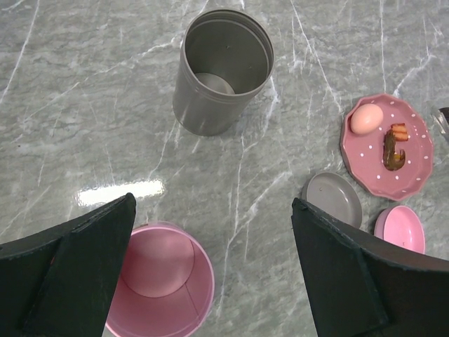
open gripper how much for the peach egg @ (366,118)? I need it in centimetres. 5.8
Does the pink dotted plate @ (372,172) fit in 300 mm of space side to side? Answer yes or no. yes
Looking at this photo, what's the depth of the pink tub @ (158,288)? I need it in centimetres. 38.1
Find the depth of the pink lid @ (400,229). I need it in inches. 19.3
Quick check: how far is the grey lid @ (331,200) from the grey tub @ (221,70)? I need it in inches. 11.1
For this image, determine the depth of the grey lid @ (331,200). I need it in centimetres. 47.0
